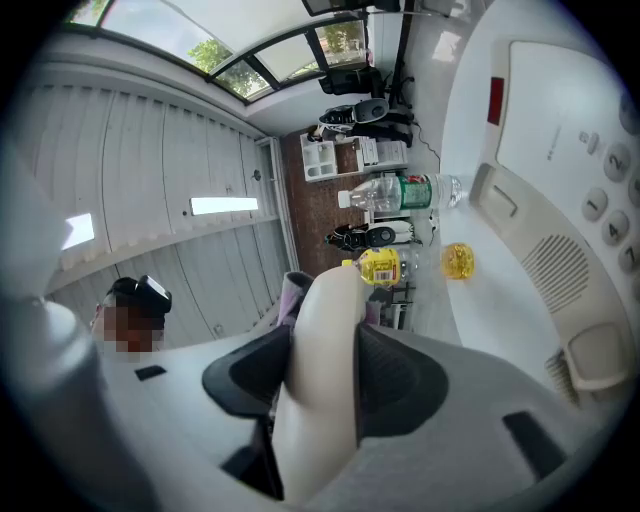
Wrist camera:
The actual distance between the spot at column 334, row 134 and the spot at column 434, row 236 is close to 1.9 m.
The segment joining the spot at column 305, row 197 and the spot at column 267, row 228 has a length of 1.1 m.
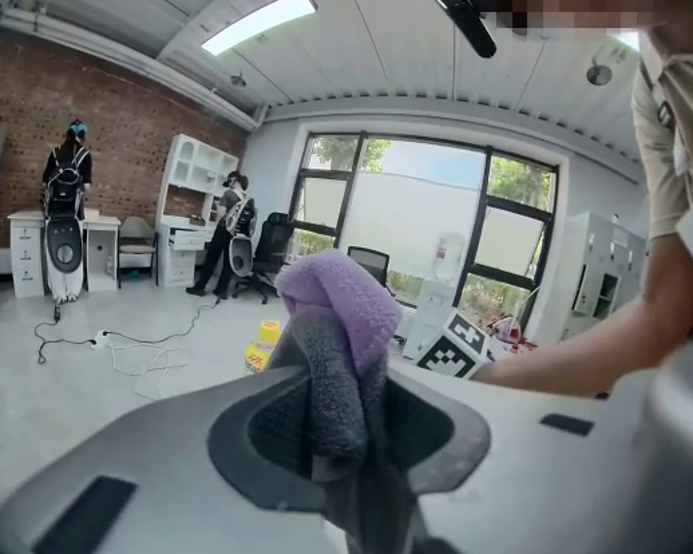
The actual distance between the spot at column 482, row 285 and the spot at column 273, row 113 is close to 4.0 m.
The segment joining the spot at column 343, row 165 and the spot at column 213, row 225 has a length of 2.2 m.
